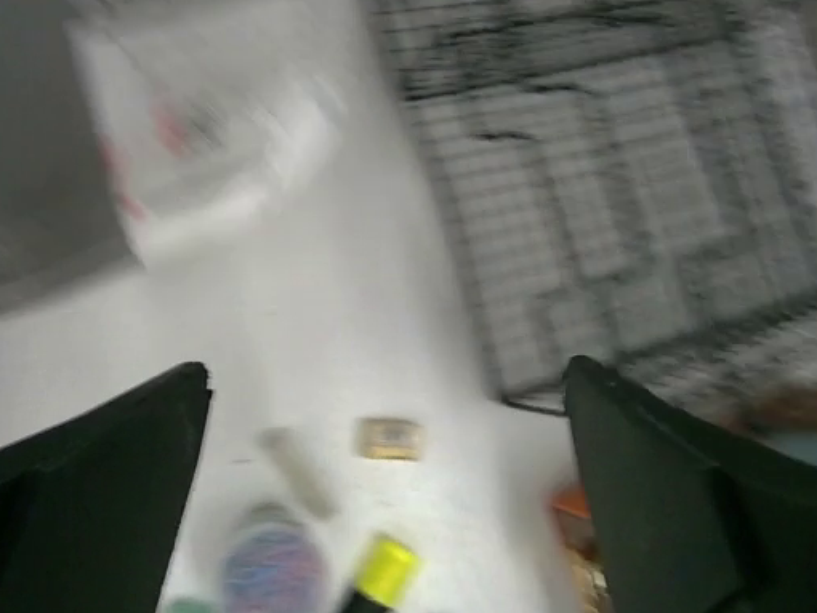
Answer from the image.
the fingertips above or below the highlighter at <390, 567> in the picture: above
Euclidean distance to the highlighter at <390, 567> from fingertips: 258 mm
